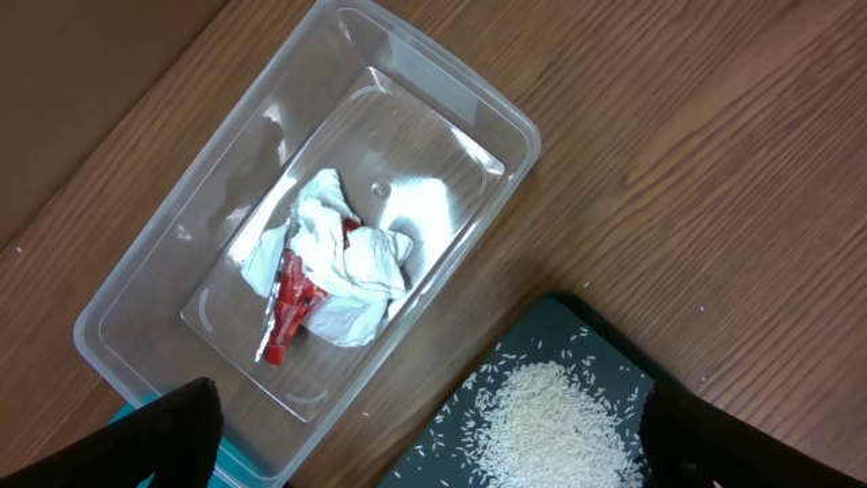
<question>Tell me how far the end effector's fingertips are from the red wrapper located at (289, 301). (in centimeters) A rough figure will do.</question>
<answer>Estimated at 29 centimeters.</answer>
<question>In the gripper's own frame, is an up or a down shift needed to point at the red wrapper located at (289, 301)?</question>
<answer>It's down.</answer>
